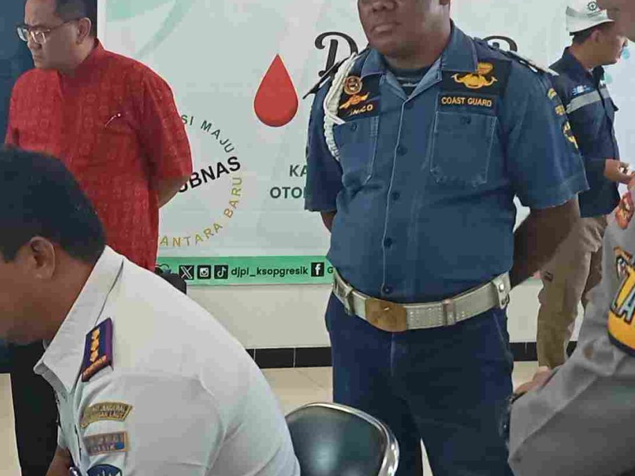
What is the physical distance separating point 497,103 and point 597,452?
1.17 metres

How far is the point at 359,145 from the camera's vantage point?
2171mm

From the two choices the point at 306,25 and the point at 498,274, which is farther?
the point at 306,25

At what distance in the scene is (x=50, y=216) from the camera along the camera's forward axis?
54.6 inches

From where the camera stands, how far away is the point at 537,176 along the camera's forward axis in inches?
83.0

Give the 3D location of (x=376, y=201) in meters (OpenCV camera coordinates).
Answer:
(0.11, -0.07, 2.11)

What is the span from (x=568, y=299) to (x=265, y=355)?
1319mm

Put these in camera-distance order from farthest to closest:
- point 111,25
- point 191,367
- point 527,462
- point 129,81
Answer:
point 111,25
point 129,81
point 191,367
point 527,462

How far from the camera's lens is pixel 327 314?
90.6 inches

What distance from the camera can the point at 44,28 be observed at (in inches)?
111

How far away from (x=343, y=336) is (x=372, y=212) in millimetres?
259

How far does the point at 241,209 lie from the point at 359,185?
2647mm

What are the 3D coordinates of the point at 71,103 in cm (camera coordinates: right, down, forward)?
(-67, -37, 296)

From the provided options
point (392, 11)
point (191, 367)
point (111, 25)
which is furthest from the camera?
point (111, 25)

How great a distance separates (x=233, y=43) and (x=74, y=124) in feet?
6.06

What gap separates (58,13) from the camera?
281 cm

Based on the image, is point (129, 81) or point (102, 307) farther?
point (129, 81)

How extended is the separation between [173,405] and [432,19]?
1.08m

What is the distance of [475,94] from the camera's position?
6.85ft

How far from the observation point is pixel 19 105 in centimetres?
309

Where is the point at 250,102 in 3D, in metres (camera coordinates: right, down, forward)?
(-0.29, -0.58, 4.76)

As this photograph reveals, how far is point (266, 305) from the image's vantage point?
193 inches

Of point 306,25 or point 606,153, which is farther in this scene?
point 306,25
